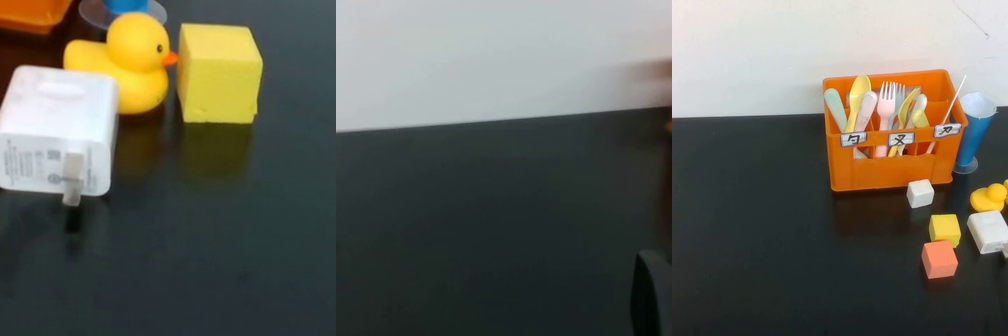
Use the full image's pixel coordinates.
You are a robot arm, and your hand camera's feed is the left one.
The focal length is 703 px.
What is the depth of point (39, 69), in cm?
32.8
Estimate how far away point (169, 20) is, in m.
0.46
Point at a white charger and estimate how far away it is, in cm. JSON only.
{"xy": [51, 145], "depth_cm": 29.7}
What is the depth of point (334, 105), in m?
0.41
